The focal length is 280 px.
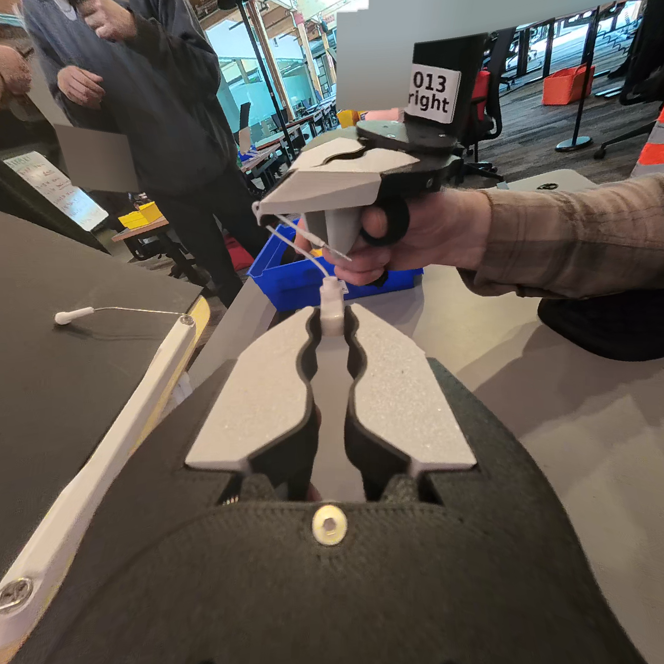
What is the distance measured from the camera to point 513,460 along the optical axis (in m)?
0.063

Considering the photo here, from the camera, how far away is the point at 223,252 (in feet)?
4.598

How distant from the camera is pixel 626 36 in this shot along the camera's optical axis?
3.806 metres

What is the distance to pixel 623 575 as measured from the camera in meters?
0.184

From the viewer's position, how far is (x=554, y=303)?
341mm

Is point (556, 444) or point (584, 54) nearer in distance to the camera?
point (556, 444)

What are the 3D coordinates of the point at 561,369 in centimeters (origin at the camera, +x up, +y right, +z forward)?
(-3.9, 24.4, 29.6)

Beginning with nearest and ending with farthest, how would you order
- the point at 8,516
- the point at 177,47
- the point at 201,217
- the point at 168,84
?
the point at 8,516, the point at 177,47, the point at 168,84, the point at 201,217

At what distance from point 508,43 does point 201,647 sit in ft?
9.142

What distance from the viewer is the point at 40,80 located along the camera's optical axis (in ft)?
14.575

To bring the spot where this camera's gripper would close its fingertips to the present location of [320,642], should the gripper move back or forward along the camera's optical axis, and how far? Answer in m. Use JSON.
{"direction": "back", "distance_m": 0.105}

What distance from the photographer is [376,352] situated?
0.096 meters

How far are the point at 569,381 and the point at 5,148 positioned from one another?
27.216 ft

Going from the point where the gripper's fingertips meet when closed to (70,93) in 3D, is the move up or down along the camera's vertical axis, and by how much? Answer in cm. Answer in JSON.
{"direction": "up", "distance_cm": 67.5}

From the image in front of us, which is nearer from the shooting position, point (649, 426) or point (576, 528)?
point (576, 528)

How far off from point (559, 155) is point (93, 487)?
3.430m

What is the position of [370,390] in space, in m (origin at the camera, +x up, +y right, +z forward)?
(-0.017, 0.011, 0.081)

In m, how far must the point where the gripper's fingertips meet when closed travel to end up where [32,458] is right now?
0.197

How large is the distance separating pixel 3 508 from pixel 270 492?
0.630 ft

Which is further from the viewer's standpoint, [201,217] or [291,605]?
[201,217]

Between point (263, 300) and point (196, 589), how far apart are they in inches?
23.73

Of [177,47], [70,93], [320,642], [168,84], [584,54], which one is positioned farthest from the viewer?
[584,54]

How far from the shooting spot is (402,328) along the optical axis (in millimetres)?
418

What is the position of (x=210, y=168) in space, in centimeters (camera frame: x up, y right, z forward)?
(67.2, -50.2, 114.8)

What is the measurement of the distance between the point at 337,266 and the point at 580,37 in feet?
23.310

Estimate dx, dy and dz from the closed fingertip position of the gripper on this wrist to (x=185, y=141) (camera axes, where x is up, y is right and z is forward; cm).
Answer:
(71.8, -55.8, 92.1)

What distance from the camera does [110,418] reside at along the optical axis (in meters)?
0.194
